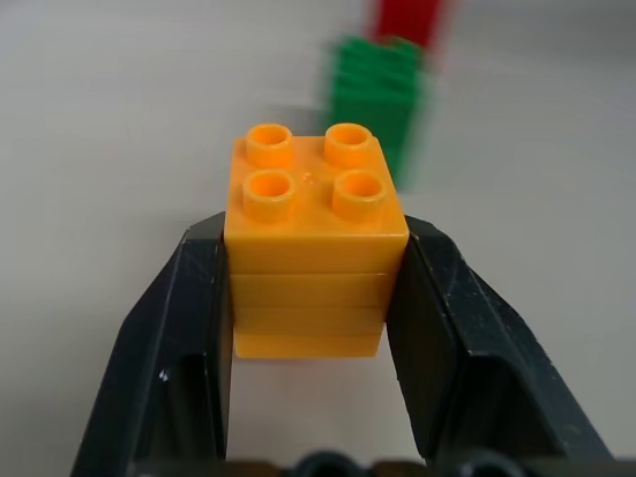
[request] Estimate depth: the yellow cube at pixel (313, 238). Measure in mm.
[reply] 77 millimetres
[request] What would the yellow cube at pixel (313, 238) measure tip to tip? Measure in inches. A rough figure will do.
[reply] 2 inches
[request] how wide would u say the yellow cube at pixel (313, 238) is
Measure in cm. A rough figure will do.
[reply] 3 centimetres
